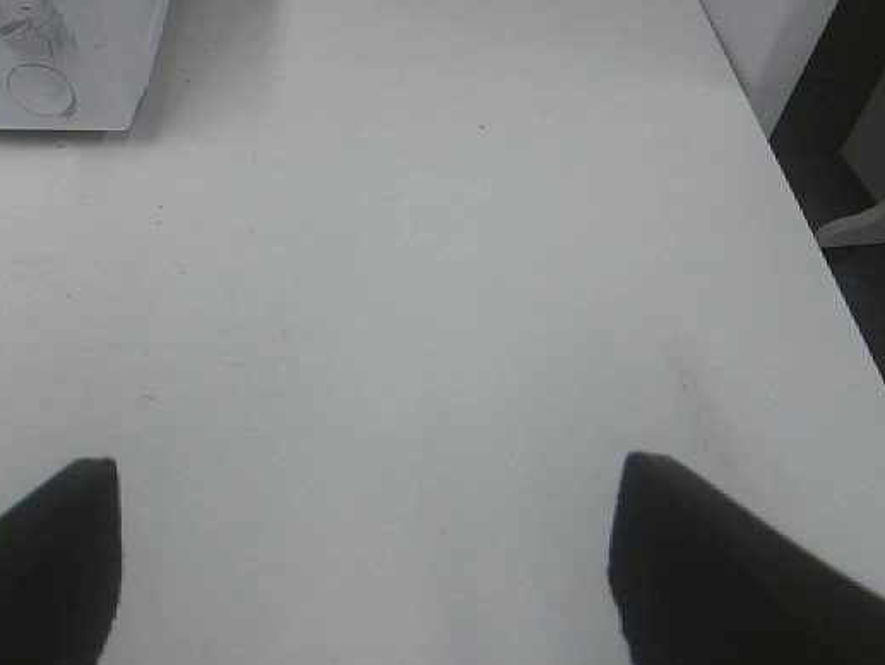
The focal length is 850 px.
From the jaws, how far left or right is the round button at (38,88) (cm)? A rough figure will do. About 18 cm left.
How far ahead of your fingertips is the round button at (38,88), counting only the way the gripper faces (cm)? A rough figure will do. 40 cm from the fingertips.
